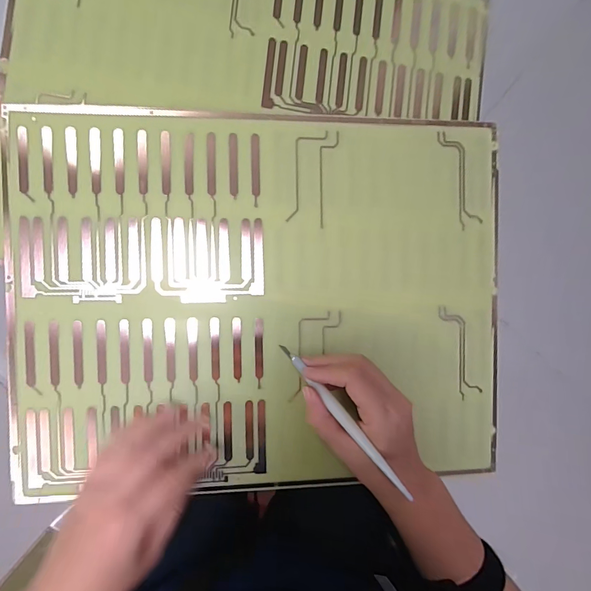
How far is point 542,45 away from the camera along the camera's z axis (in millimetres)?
1629

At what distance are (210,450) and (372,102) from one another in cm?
35.2

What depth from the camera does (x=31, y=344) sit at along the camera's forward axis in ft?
0.954

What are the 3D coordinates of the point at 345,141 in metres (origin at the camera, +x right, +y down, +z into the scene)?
(0.043, -0.135, 0.349)

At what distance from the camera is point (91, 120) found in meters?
0.311

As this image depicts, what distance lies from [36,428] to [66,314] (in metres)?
0.099

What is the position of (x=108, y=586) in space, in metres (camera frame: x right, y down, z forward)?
(-0.125, 0.195, 0.224)

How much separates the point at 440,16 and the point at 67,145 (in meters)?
0.367

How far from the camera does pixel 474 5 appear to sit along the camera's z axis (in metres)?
0.399

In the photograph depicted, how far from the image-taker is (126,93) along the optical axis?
328 millimetres

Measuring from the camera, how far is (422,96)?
382 millimetres

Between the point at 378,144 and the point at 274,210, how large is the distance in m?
0.113

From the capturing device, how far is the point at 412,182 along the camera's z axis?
361 millimetres

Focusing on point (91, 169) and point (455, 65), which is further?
point (455, 65)

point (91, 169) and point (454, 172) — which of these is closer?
point (91, 169)

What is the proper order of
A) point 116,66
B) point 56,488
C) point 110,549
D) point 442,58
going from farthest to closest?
point 442,58 > point 116,66 > point 56,488 > point 110,549

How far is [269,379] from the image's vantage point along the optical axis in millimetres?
325

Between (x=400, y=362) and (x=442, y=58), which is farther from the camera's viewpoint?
(x=442, y=58)

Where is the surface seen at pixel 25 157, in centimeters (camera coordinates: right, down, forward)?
(-22.4, -11.3, 30.0)

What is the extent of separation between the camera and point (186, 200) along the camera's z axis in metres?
0.320

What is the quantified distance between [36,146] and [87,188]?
5.2 centimetres

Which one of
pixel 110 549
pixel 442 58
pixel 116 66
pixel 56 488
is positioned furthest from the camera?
pixel 442 58

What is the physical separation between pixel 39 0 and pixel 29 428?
36.7cm
